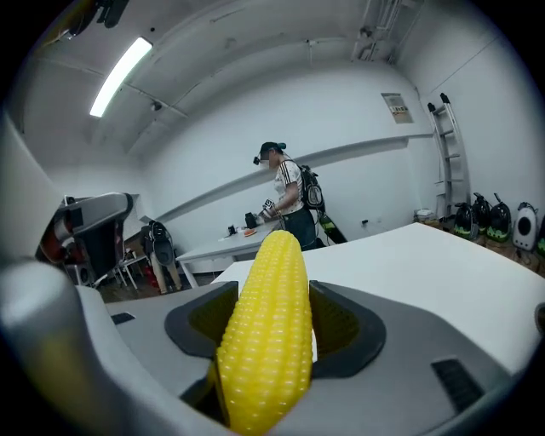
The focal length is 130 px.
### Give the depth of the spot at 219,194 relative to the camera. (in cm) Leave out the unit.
198.7

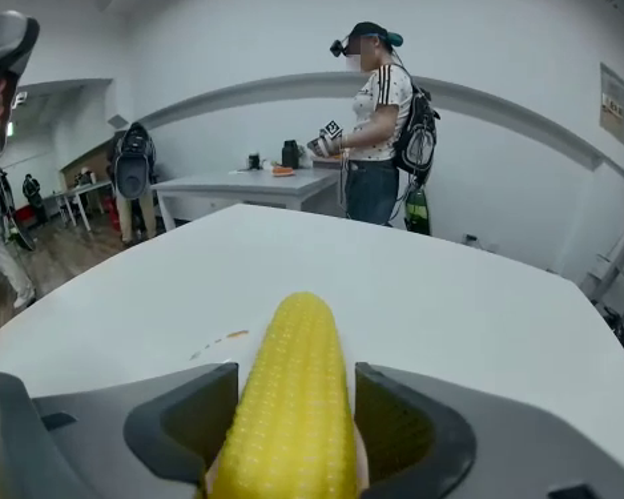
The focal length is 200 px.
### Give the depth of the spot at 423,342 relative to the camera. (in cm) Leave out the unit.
16.0

